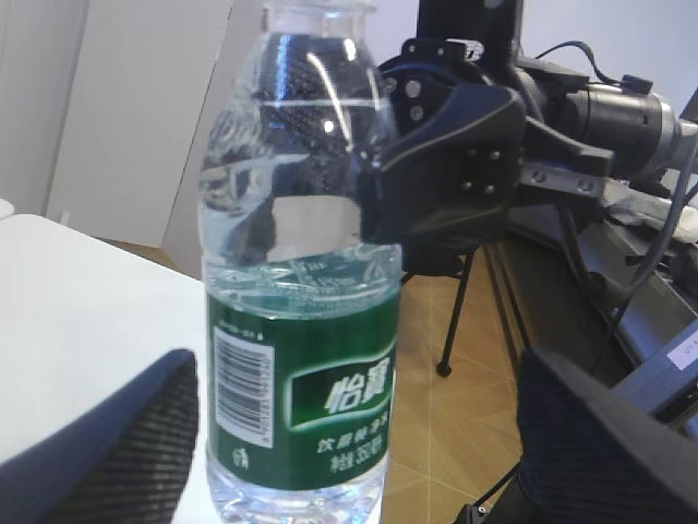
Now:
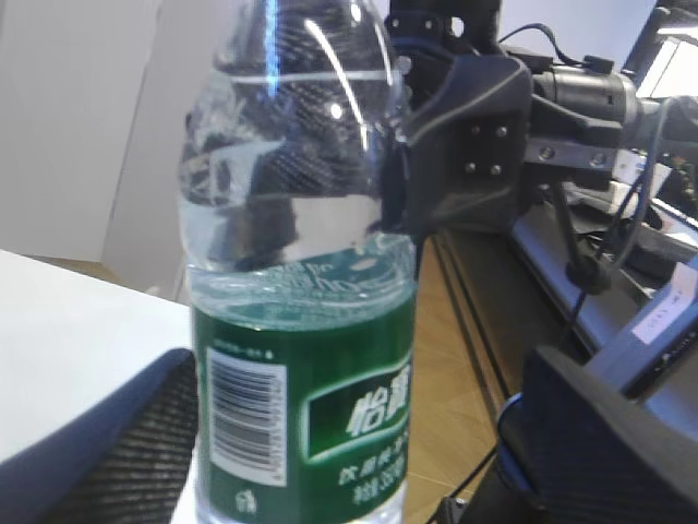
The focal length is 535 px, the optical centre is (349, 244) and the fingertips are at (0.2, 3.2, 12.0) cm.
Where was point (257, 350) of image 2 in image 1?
[251, 332]
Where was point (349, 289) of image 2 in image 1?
[335, 286]
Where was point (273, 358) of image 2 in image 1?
[263, 340]
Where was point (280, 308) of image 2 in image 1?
[274, 298]
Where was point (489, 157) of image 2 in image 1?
[483, 178]
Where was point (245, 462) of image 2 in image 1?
[241, 424]
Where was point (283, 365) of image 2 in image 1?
[271, 346]
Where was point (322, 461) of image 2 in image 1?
[303, 430]
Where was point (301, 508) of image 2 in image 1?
[283, 470]
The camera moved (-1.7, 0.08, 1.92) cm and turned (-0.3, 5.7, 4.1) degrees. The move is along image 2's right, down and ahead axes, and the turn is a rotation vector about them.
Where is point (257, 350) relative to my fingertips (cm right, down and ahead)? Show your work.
Match in image 1: (251, 332)
Lens distortion: small
Without the rotation = (251, 332) rotated by (0.3, -5.7, -4.1) degrees = (202, 340)
Disparity in x = 202 − 257 = -55 px
Pixels from centre = 202 − 349 = -147 px
Depth = (focal length × move right − pixels from centre × move ahead) ÷ disparity = (535 × (-1.7) − (-147) × 1.92) ÷ (-55) = (-909.5 − (-282.24)) ÷ (-55) = -627.26 ÷ (-55) = 11.4 cm
Right of the camera = (x − centre x) × depth ÷ focal length = (257 − 349) × 11.4 ÷ 535 = -2.0 cm
Down from the camera = (y − centre y) × depth ÷ focal length = (350 − 244) × 11.4 ÷ 535 = 2.3 cm
From the fingertips = (right, down, depth) − fingertips = (-2.0, 2.3, 11.4) − (0.2, 3.2, 12.0) = (-2.2, -0.9, -0.6) cm
Would closing now pinch that exact spot? maybe
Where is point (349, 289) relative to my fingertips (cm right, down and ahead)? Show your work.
Match in image 1: (335, 286)
Lens distortion: small
Without the rotation = (335, 286) rotated by (0.3, -5.7, -4.1) degrees = (284, 286)
Disparity in x = 284 − 349 = -65 px
Pixels from centre = 284 − 349 = -65 px
Depth = (focal length × move right − pixels from centre × move ahead) ÷ disparity = (535 × (-1.7) − (-65) × 1.92) ÷ (-65) = (-909.5 − (-124.8)) ÷ (-65) = -784.7 ÷ (-65) = 12.1 cm
Right of the camera = (x − centre x) × depth ÷ focal length = (349 − 349) × 12.1 ÷ 535 = 0.0 cm
Down from the camera = (y − centre y) × depth ÷ focal length = (289 − 244) × 12.1 ÷ 535 = 1.0 cm
From the fingertips = (right, down, depth) − fingertips = (0.0, 1.0, 12.1) − (0.2, 3.2, 12.0) = (-0.2, -2.2, 0.1) cm
Would closing now pinch that exact spot? no
